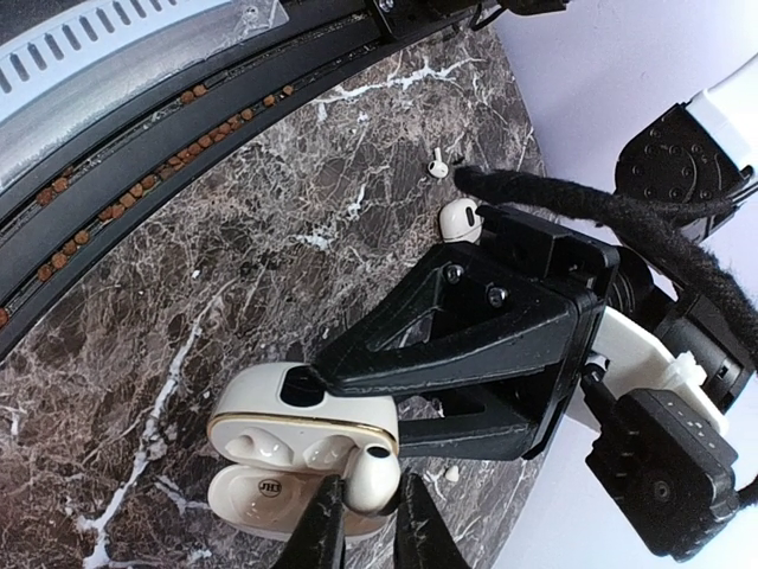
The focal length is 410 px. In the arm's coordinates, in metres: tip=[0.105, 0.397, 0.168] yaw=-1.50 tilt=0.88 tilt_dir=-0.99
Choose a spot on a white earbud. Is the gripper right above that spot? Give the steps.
White earbud: at (372, 474)
Spot straight below the gripper: (322, 468)
Offset right in the image ~ -0.003 m
Offset up in the image ~ 0.008 m
Image right, in the arm's axes = (cos(yaw), sin(yaw)) = (cos(-1.50), sin(-1.50)) = (0.071, -0.997)
Image up, in the arm's axes = (-sin(yaw), cos(yaw)) = (0.997, 0.071)
Move = offset right * image right + offset up * image up = -0.003 * (0.071, -0.997) + 0.008 * (0.997, 0.071) = (0.008, 0.004) m
Target = tip + move = (0.105, 0.397) + (0.008, 0.004) = (0.113, 0.401) m
Distance to move = sqrt(0.008**2 + 0.004**2) = 0.009 m
Lined up (within 0.02 m)? 0.009 < 0.02, so yes
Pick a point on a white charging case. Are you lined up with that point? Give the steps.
White charging case: at (288, 433)
Spot straight below the gripper: (322, 468)
Offset right in the image ~ -0.009 m
Offset up in the image ~ 0.014 m
Image right, in the arm's axes = (cos(yaw), sin(yaw)) = (cos(-1.50), sin(-1.50)) = (0.071, -0.997)
Image up, in the arm's axes = (-sin(yaw), cos(yaw)) = (0.997, 0.071)
Move = offset right * image right + offset up * image up = -0.009 * (0.071, -0.997) + 0.014 * (0.997, 0.071) = (0.013, 0.010) m
Target = tip + move = (0.105, 0.397) + (0.013, 0.010) = (0.118, 0.407) m
Distance to move = sqrt(0.013**2 + 0.010**2) = 0.016 m
Lined up (within 0.02 m)? 0.016 < 0.02, so yes
